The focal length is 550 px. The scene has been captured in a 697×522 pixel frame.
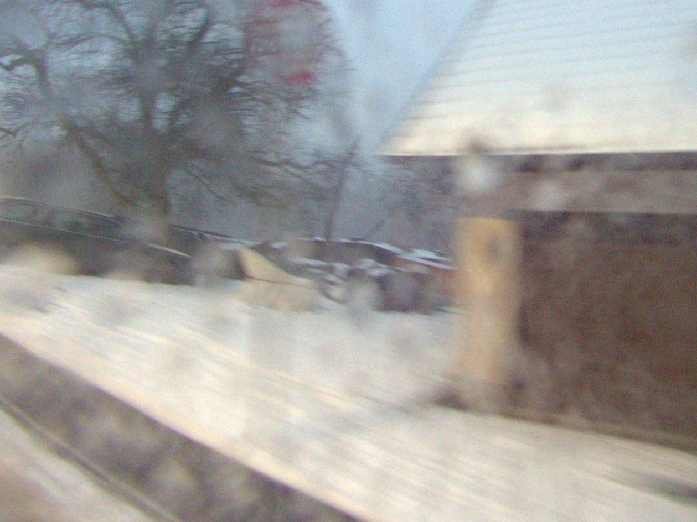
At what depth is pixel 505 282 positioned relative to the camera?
5.79 m

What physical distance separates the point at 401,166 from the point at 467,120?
0.85m

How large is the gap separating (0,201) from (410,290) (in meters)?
8.83

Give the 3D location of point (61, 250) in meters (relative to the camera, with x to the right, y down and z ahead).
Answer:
(-5.56, -0.20, 11.61)

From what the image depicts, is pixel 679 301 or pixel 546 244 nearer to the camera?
pixel 679 301

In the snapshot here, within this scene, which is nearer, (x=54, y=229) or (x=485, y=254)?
(x=485, y=254)

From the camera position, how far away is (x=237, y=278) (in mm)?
20057

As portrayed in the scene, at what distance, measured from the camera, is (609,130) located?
4.70 meters

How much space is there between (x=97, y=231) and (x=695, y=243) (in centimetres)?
1117

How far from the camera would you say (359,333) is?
8610mm

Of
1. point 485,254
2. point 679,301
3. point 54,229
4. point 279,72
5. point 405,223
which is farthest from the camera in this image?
point 405,223

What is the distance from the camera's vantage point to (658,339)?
5.12 metres

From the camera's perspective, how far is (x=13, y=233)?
438 inches

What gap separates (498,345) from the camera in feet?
19.0

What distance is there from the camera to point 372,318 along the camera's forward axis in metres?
11.1

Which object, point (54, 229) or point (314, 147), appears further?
point (54, 229)

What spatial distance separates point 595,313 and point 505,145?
6.50 ft

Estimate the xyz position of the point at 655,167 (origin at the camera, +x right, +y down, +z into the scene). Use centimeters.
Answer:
(297, -88, 494)

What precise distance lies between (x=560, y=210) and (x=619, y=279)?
0.92 metres

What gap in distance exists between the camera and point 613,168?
514 centimetres

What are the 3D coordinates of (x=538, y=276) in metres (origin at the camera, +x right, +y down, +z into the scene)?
(2.11, 0.16, 5.82)

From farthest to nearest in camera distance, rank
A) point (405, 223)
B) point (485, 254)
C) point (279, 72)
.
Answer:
point (405, 223) > point (485, 254) > point (279, 72)

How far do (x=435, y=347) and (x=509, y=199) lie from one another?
335 centimetres
